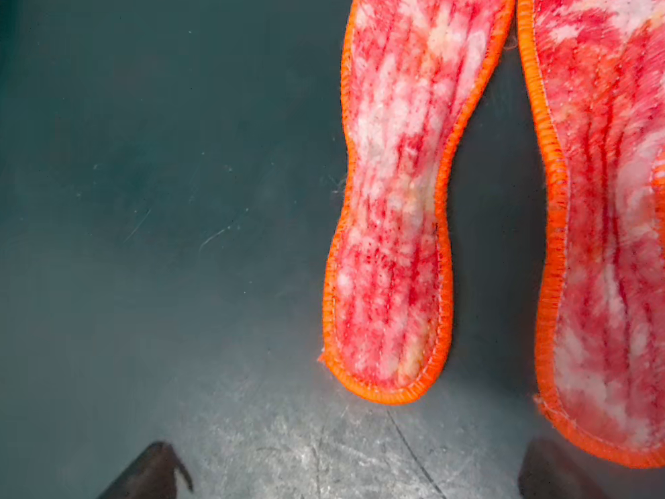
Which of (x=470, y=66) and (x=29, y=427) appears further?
(x=29, y=427)

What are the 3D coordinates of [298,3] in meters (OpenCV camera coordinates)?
(-0.018, -0.125, 0.238)

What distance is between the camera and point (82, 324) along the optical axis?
26.1 centimetres

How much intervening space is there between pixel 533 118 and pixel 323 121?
0.099 meters

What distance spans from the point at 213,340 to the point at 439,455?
118 mm

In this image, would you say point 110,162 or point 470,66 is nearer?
point 470,66

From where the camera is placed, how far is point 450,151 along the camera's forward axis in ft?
0.652

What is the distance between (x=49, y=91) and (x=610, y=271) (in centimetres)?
33.1

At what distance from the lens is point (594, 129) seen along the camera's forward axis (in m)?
0.174

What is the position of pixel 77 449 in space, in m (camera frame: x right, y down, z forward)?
(-0.138, 0.100, 0.253)

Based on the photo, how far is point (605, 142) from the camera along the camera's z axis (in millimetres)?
172

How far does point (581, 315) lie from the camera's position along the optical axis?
0.172 m

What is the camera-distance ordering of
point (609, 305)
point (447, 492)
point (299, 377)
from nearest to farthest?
point (609, 305) < point (447, 492) < point (299, 377)

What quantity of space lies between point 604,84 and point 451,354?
120 mm

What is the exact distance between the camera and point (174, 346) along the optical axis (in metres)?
0.240

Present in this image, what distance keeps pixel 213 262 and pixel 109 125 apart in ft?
0.364

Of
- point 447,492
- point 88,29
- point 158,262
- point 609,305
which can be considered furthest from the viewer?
point 88,29

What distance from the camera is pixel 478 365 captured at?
19.4 centimetres

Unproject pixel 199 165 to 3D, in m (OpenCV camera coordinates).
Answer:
(-0.073, -0.044, 0.247)

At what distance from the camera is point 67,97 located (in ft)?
0.932

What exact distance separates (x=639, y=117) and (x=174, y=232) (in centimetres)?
22.1

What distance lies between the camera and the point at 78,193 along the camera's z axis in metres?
0.272

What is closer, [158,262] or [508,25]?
[508,25]
